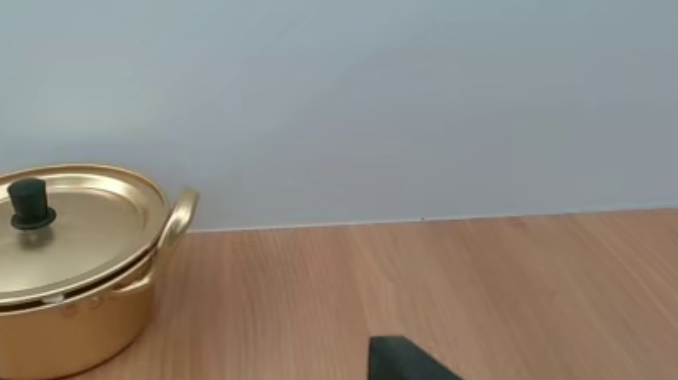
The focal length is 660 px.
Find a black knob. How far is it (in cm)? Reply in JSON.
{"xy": [31, 203], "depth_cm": 39.5}
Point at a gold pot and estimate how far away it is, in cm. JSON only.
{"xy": [63, 330], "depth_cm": 36.7}
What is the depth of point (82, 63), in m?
0.469
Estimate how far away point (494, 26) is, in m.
0.457
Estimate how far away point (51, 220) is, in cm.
40.7
